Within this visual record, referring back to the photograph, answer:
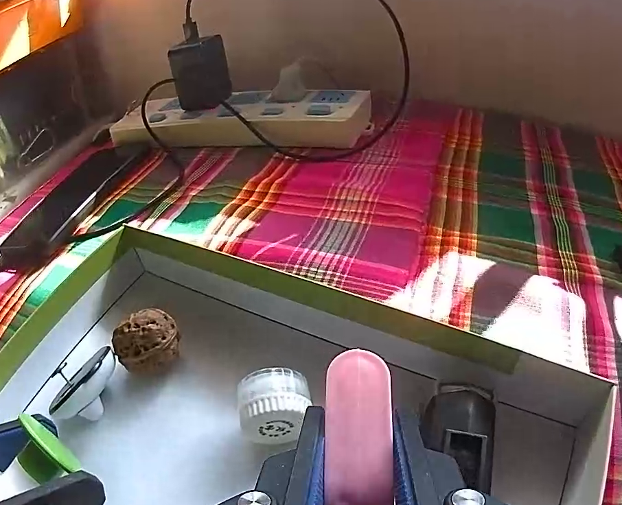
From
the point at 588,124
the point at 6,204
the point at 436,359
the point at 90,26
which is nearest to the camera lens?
the point at 436,359

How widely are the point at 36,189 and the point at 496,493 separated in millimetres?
472

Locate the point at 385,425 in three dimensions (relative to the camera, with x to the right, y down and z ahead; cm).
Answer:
(1.9, 4.4, 10.1)

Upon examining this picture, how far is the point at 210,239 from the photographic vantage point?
24.8cm

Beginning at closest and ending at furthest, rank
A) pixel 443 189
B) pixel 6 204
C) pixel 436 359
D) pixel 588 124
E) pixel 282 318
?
pixel 436 359 < pixel 282 318 < pixel 443 189 < pixel 588 124 < pixel 6 204

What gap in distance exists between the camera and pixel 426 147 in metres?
0.320

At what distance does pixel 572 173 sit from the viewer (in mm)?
283

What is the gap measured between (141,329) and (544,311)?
18.6 cm

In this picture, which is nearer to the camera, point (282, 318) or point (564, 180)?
point (282, 318)

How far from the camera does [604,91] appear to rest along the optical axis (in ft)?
1.021

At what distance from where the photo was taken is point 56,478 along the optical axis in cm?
10.9

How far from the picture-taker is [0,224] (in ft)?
1.101

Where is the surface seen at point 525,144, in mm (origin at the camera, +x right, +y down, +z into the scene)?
(179, -98, 320)

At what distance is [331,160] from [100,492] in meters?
0.265

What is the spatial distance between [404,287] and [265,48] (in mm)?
335

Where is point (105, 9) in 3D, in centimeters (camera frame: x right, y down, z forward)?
(-26.9, -32.0, 43.3)

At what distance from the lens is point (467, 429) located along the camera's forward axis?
0.121 m

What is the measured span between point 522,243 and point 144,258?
0.217m

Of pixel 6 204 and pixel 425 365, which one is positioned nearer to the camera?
pixel 425 365

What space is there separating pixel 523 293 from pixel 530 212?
8.1 centimetres

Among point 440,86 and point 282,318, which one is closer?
point 282,318

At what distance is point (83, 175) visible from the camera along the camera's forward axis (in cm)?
34.6

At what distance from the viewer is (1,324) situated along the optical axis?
228 mm
